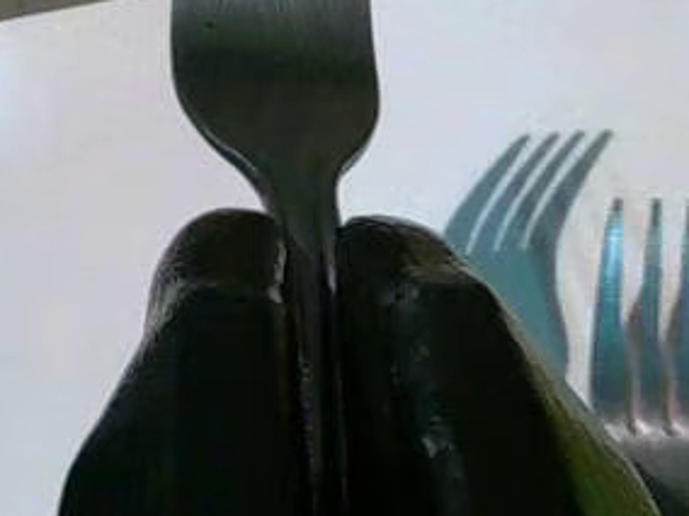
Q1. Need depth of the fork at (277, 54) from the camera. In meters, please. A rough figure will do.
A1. 0.12m

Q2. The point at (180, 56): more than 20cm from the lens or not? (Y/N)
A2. N

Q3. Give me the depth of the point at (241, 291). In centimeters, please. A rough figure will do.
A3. 8cm

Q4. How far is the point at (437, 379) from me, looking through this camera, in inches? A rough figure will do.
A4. 3in

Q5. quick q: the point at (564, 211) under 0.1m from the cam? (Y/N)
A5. N

